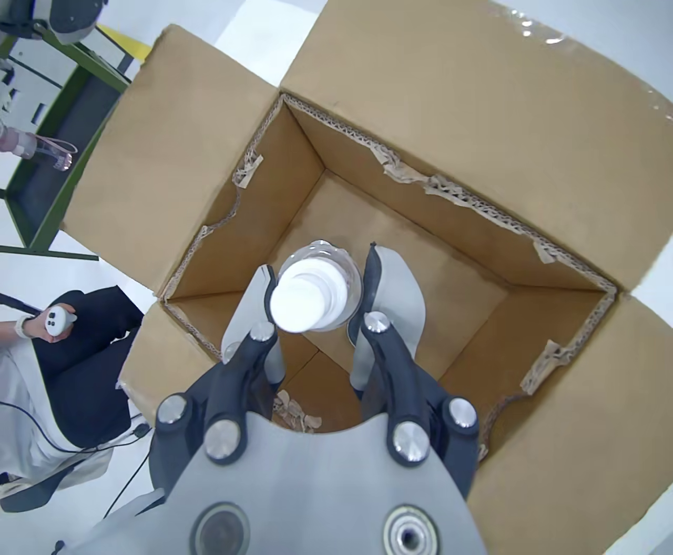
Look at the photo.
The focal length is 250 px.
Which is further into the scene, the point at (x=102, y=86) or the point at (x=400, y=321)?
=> point at (x=102, y=86)
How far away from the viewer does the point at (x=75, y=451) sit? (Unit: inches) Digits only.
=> 22.7
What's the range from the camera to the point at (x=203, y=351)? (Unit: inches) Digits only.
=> 8.9
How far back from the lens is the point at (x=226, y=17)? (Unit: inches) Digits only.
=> 45.7
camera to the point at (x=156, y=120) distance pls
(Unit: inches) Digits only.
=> 8.5
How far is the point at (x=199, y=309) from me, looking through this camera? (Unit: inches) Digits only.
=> 10.5
